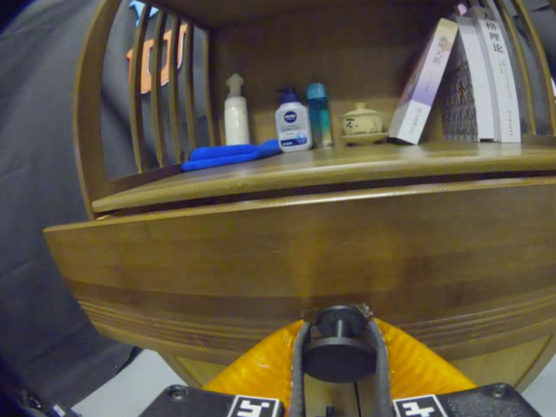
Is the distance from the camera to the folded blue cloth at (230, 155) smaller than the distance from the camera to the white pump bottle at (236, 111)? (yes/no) Yes.
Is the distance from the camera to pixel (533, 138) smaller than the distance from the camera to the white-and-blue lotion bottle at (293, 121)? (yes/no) Yes.
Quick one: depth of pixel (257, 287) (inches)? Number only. 6.4
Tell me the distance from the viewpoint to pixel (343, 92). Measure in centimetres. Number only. 47.8
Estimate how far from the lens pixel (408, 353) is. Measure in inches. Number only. 3.7
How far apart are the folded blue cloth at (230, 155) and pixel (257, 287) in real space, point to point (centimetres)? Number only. 31.0
